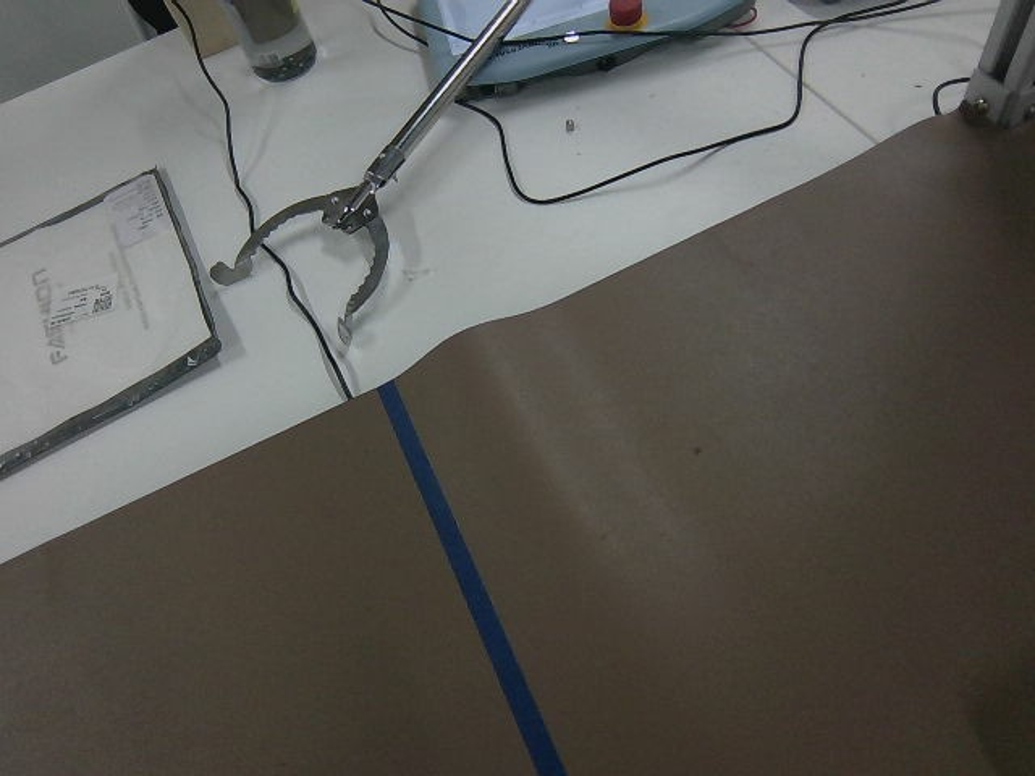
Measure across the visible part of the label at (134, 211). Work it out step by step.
Physical size ≈ 5.0 cm
Opposite edges: (111, 221), (162, 200)
Size in pixels = √((162 - 111)² + (221 - 200)²) = 55 px
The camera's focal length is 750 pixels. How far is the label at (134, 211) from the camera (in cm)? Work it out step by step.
Distance = focal length · physical size / size in pixels = 750 · 5.0 / 55 = 68.2 cm
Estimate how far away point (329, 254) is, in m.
0.62
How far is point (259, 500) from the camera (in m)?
0.38
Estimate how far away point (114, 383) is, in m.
0.58
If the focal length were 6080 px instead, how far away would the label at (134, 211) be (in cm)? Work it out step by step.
Distance = focal length · physical size / size in pixels = 6080 · 5.0 / 55 = 552.7 cm
